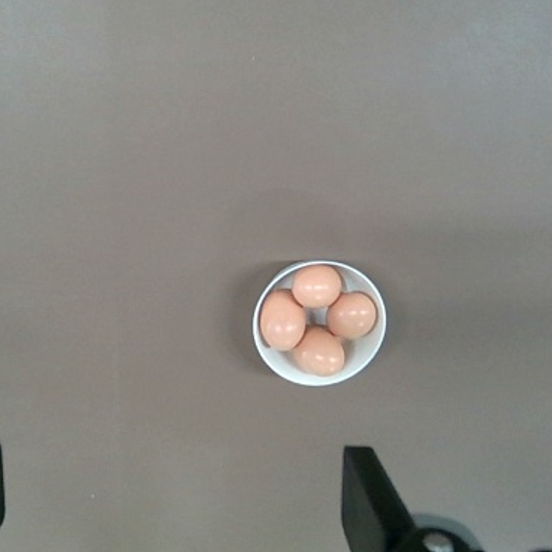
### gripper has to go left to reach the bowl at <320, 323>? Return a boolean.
false

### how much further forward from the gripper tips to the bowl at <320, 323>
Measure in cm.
approx. 37.0 centimeters

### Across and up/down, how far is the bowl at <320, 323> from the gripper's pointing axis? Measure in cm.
right 11.2 centimeters, down 5.4 centimeters

